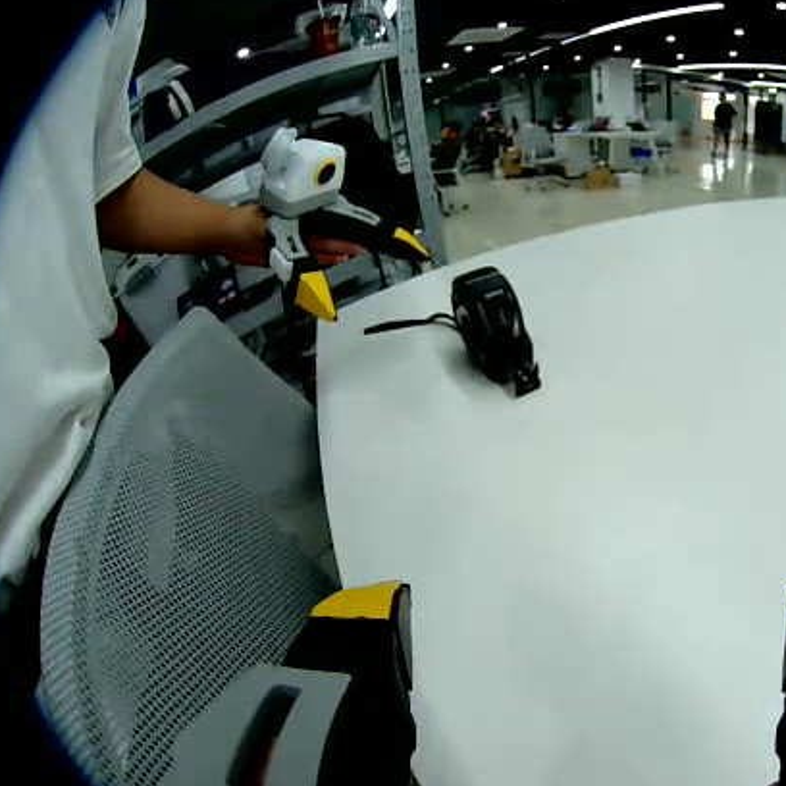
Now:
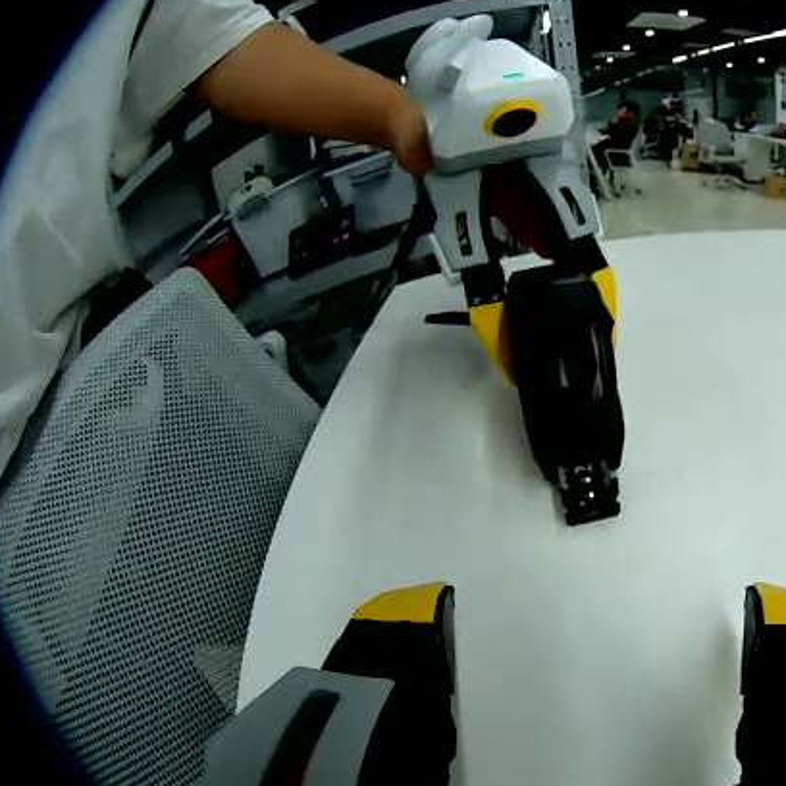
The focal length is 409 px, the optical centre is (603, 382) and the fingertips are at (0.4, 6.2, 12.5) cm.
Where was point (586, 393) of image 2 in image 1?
[511, 332]
